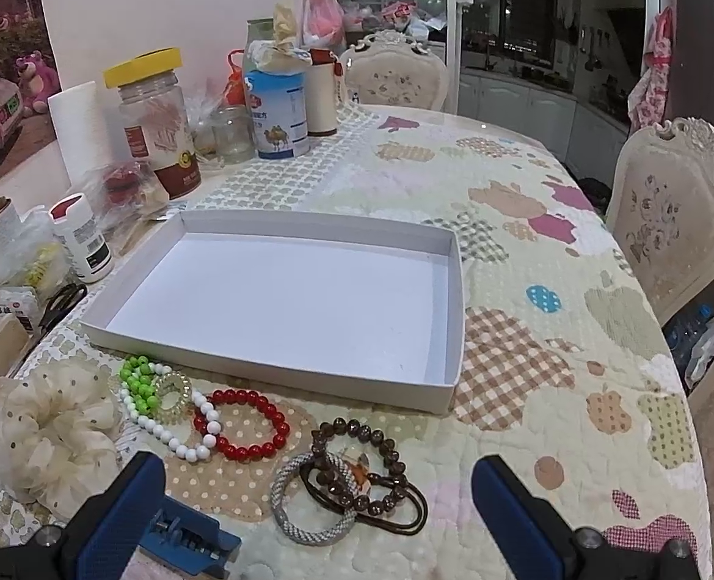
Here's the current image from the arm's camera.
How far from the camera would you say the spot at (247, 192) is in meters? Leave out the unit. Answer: 0.546
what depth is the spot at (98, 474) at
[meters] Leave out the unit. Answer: 0.189
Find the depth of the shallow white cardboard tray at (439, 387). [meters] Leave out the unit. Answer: 0.237
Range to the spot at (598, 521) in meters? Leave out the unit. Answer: 0.186
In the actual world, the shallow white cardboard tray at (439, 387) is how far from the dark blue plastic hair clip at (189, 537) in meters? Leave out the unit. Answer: 0.182
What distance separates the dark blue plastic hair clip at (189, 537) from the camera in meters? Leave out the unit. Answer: 0.159
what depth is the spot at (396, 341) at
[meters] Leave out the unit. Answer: 0.310
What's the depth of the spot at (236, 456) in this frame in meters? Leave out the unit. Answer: 0.222
